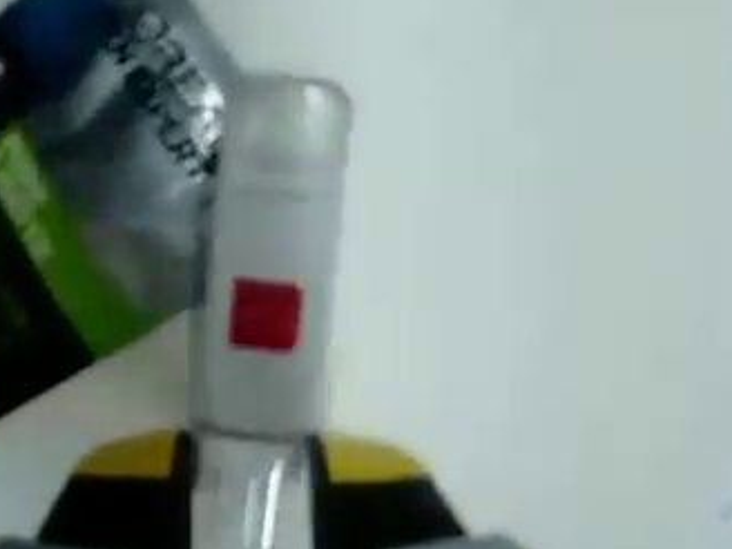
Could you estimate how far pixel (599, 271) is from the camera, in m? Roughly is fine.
0.15 metres.
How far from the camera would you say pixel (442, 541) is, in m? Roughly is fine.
0.07 metres.
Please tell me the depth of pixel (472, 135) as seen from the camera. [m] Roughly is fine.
0.13 metres.
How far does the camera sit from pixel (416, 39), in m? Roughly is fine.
0.13 metres.
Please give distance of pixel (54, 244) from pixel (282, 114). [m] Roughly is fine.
0.08 metres.
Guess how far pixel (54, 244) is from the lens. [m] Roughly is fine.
0.11 metres.
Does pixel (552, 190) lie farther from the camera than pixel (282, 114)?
Yep.
